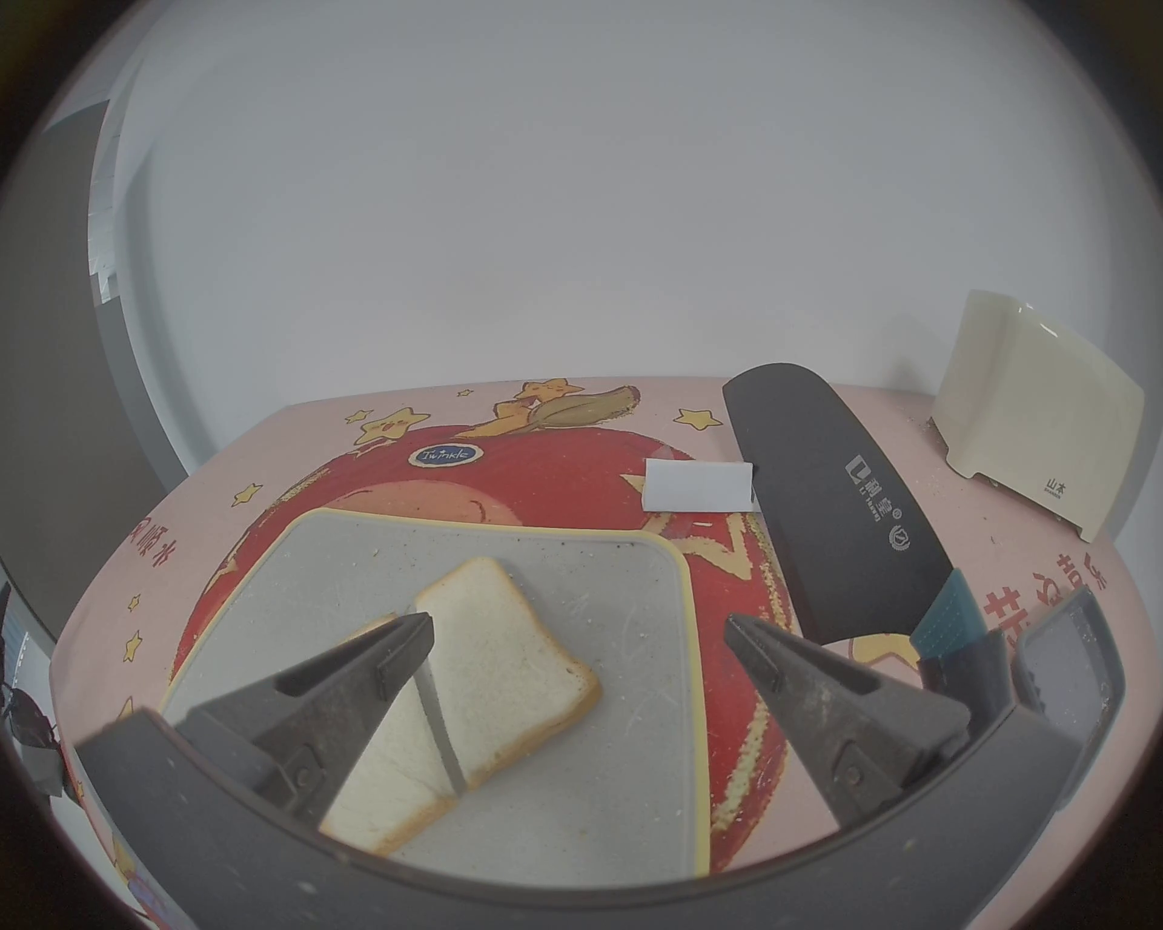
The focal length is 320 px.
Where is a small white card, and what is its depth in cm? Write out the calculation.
Position in the image: (698, 485)
Opposite edges: (701, 512), (705, 461)
Size in pixels = √((705 − 701)² + (512 − 461)²) = 51 px
Real size ≈ 2.8 cm
Depth = focal length × real size ÷ size in pixels = 320 × 2.8 ÷ 51 = 17.6 cm
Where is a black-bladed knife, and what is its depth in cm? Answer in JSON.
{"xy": [836, 496], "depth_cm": 10.6}
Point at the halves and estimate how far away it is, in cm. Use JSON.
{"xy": [503, 659], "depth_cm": 10.8}
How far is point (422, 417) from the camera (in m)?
0.314
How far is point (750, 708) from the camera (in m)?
0.087
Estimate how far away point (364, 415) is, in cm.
33.9
